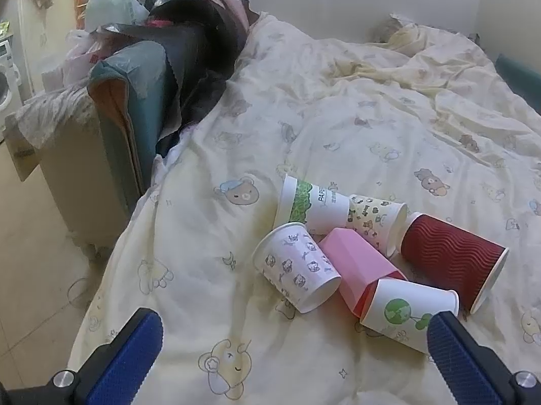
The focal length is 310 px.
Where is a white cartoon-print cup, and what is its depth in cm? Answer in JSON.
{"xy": [297, 271], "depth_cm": 28.6}
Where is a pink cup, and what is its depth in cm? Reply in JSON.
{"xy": [356, 266], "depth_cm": 30.2}
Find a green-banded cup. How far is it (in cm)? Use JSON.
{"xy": [315, 205], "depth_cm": 35.8}
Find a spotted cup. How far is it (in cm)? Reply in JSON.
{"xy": [376, 220], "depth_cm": 35.5}
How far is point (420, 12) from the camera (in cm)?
127.9
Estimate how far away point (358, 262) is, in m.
0.303
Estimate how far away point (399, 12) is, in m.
1.283
